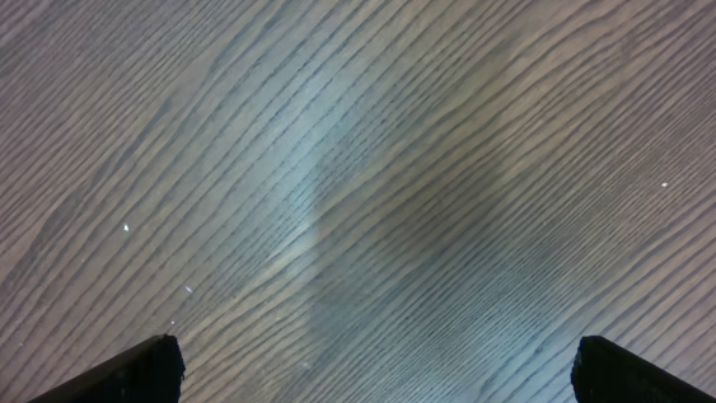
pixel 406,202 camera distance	10.6 in.
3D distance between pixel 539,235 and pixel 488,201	1.6 in.
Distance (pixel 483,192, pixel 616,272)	4.2 in.
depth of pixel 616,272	10.7 in.
